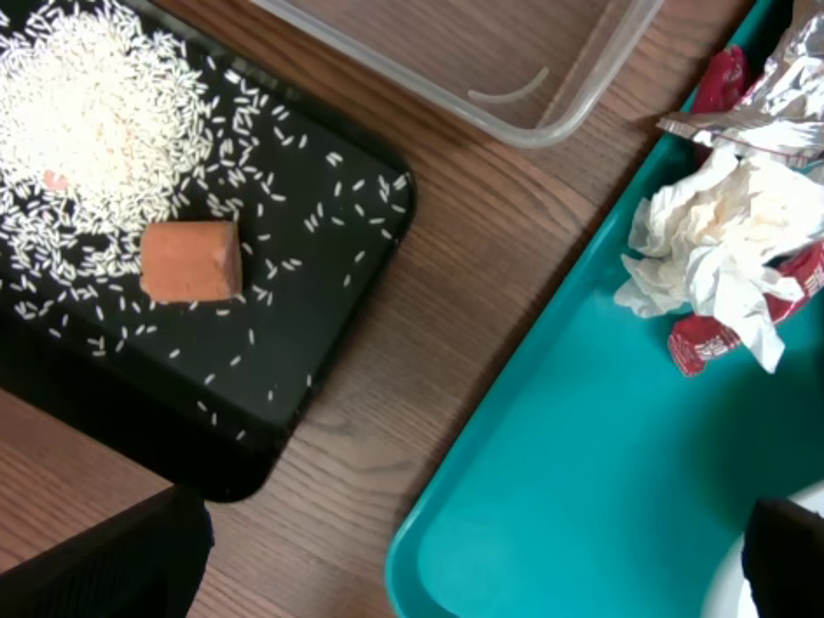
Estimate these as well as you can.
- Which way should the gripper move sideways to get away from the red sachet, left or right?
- left
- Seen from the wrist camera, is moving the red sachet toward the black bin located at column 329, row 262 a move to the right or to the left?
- left
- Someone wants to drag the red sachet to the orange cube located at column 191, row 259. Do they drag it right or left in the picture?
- left
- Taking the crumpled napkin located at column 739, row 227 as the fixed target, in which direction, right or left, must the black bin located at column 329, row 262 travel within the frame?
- right
